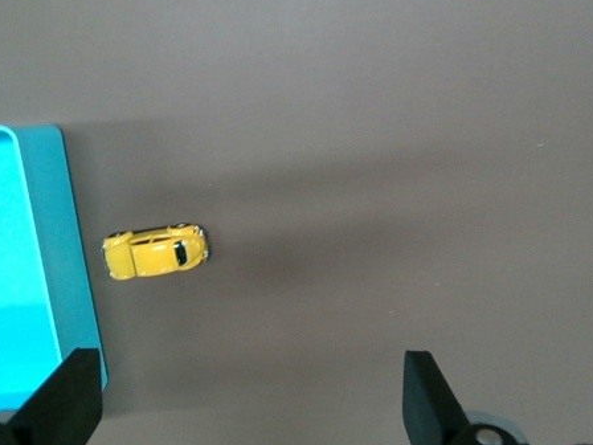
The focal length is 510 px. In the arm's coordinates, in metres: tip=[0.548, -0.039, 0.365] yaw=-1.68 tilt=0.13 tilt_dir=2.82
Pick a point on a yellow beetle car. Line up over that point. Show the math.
Yellow beetle car: pixel (167, 249)
Going straight down, the gripper lands at: (287, 148)
Error right in the picture: about -0.121 m
Error up in the picture: about -0.095 m
Picture right, in the arm's axes = (cos(yaw), sin(yaw)) = (cos(-1.68), sin(-1.68)) = (-0.109, -0.994)
Picture up, in the arm's axes = (-sin(yaw), cos(yaw)) = (0.994, -0.109)
Move = error right * picture right + error up * picture up = -0.121 * (-0.109, -0.994) + (-0.095) * (0.994, -0.109) = (-0.081, 0.131) m
Target = tip + move = (0.548, -0.039) + (-0.081, 0.131) = (0.467, 0.092) m
Length of the move = sqrt((-0.081)^2 + 0.131^2) = 0.154 m
Lined up before the move (within 0.02 m)? 0.154 >= 0.02, so no
